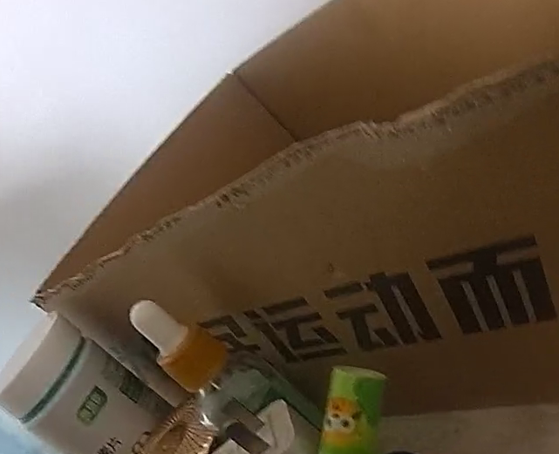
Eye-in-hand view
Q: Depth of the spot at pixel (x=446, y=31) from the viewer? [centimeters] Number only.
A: 34.1
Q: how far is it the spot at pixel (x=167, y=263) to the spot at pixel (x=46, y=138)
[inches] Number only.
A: 32.6
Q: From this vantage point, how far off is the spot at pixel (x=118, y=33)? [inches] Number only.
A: 42.0
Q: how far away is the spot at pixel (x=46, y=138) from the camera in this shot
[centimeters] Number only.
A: 96.5
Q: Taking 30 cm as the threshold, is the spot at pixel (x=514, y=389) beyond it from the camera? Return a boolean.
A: false
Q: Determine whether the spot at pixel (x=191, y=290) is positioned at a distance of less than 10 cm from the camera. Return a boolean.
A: false
